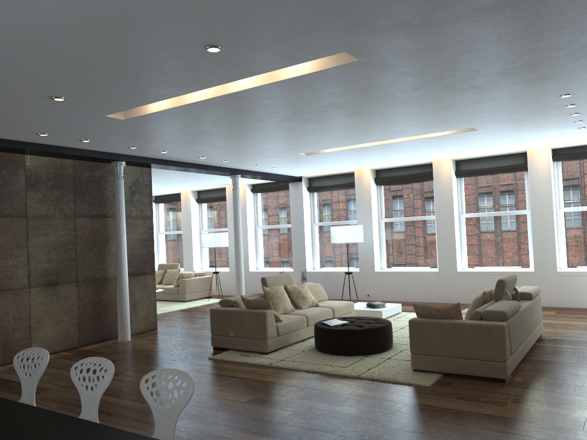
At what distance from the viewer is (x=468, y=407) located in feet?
14.6

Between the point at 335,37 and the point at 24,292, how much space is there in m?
5.82

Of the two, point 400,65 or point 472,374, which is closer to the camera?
point 400,65

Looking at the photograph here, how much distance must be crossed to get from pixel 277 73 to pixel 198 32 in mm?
1297

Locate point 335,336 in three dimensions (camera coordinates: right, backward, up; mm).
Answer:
(535, -6459, -1482)

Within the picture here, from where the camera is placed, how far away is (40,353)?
3.67 meters

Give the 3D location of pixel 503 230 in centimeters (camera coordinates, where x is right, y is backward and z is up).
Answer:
(425, -1029, -20)

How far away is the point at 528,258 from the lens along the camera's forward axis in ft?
32.9

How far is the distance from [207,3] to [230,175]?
25.2 ft

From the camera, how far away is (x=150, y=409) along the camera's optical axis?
4.79 m

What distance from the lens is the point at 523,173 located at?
10.1 metres

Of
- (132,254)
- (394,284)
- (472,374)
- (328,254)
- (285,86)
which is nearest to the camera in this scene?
(285,86)

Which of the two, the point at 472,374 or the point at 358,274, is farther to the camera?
the point at 358,274

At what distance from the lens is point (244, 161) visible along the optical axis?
31.4 ft

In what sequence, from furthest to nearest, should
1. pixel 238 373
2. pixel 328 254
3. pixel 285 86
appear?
pixel 328 254 → pixel 238 373 → pixel 285 86

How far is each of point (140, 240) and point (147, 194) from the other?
0.83 meters

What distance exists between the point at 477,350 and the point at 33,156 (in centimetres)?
644

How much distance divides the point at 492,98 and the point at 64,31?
438 centimetres

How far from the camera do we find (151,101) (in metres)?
5.14

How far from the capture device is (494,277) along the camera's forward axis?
33.0 ft

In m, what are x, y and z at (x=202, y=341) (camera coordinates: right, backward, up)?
(-1.41, -7.88, -1.88)

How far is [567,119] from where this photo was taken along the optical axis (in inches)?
276

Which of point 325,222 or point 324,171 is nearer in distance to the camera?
point 324,171
